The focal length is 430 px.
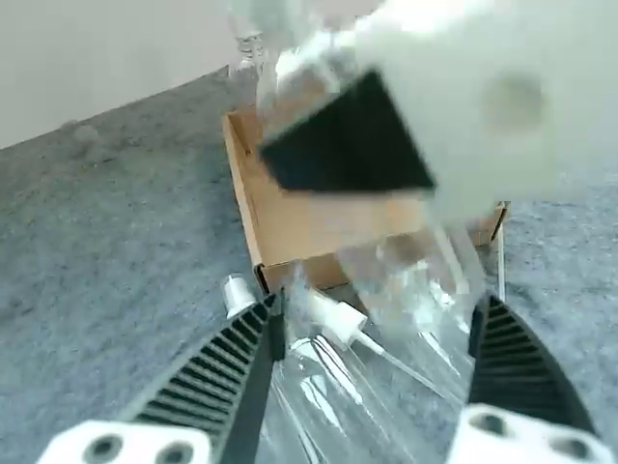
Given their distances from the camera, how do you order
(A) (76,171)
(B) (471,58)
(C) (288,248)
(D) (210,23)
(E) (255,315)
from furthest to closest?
(D) (210,23)
(A) (76,171)
(C) (288,248)
(E) (255,315)
(B) (471,58)

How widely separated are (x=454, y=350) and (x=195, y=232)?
190 mm

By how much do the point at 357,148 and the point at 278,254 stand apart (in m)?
0.214

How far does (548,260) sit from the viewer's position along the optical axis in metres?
0.267

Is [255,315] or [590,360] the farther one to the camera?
[590,360]

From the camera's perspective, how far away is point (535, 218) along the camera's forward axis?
28.7 centimetres

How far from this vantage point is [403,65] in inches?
2.68

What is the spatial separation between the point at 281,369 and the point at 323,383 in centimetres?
2.5

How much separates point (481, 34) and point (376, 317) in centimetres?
21.4

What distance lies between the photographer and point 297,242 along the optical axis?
0.298m

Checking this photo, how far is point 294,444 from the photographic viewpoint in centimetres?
22.1

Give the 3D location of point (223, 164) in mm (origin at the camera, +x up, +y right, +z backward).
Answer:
(55, -70, -359)

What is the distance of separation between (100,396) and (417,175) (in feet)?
0.795

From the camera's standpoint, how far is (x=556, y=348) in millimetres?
234

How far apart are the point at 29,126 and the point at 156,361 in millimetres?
288

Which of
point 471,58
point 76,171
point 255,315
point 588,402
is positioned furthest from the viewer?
point 76,171

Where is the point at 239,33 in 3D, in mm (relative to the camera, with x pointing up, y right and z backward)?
(118, -41, -261)

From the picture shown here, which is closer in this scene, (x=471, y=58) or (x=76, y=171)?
(x=471, y=58)

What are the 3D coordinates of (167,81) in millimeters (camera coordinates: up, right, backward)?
(149, -140, -437)

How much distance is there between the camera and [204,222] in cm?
32.2

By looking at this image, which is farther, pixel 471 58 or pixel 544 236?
pixel 544 236

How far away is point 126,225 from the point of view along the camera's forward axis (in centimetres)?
32.9

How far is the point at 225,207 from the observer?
0.329 m
